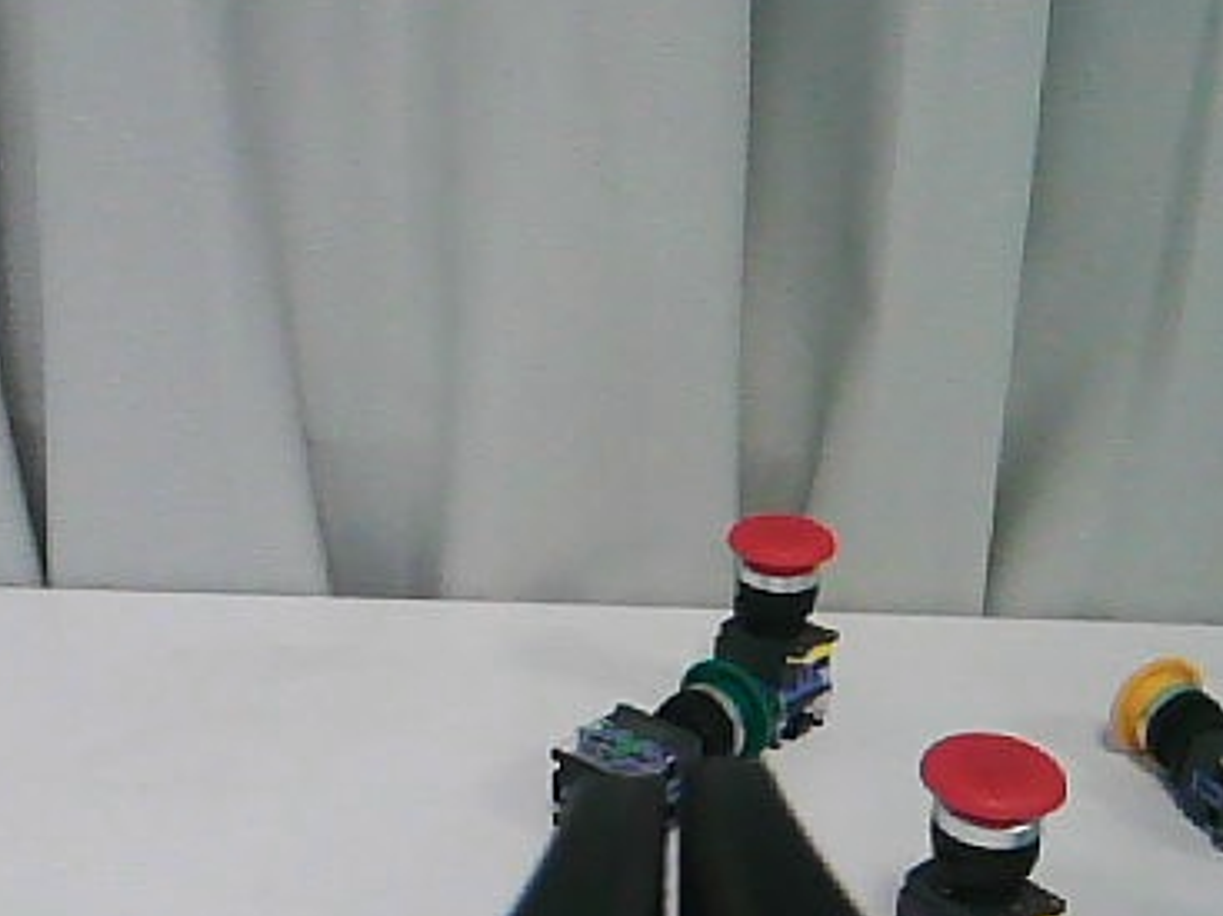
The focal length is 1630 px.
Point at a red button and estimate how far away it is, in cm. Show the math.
Pixel: (991, 777)
Opposite edges: (924, 779), (1064, 779)
Span in the image = 1064 - 924 = 140 px
Actual span ~ 3.7 cm
Depth = focal length * actual span / span in the image = 1630 * 3.7 / 140 = 43.1 cm
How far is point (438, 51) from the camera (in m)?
0.607
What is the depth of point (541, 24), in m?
0.590
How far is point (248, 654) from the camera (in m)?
0.634
